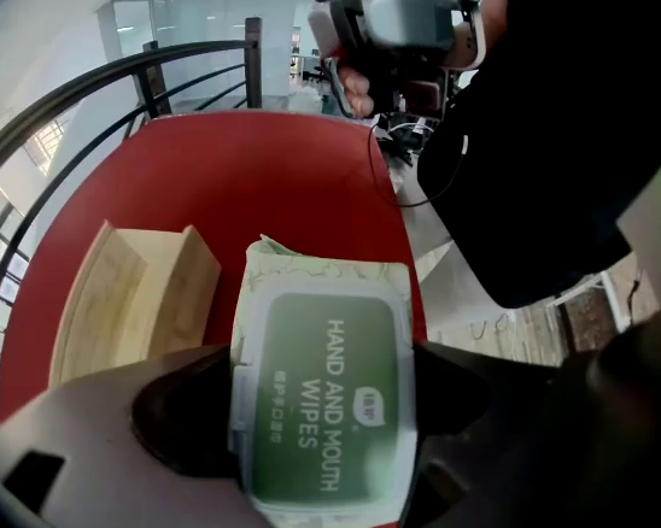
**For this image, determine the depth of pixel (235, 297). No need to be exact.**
It's about 7 inches away.

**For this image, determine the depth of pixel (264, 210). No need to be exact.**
It's about 10 inches away.

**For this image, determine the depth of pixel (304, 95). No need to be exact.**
It's about 109 inches away.

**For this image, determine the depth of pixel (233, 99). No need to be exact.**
It's about 87 inches away.

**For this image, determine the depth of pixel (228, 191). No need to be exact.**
It's about 10 inches away.

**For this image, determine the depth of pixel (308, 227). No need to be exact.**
It's about 10 inches away.

